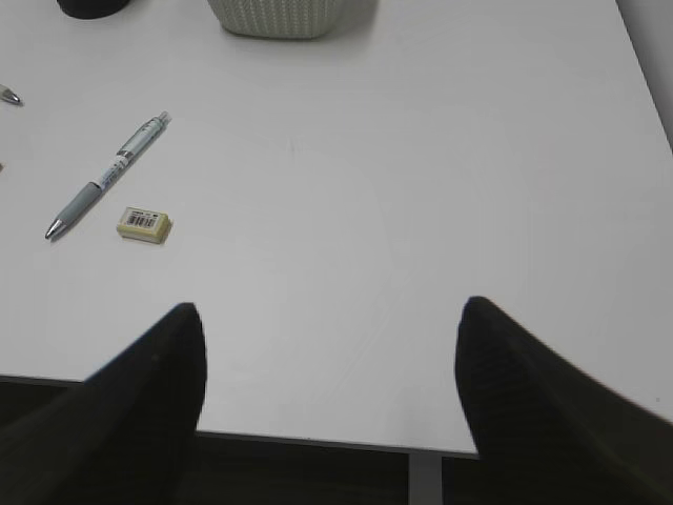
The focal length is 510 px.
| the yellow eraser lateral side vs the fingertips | left |
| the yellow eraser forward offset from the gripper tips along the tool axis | 26 centimetres |
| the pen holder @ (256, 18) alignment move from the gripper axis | left 7 centimetres, up 5 centimetres |
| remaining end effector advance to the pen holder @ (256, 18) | 44 centimetres |
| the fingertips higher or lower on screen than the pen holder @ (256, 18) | lower |
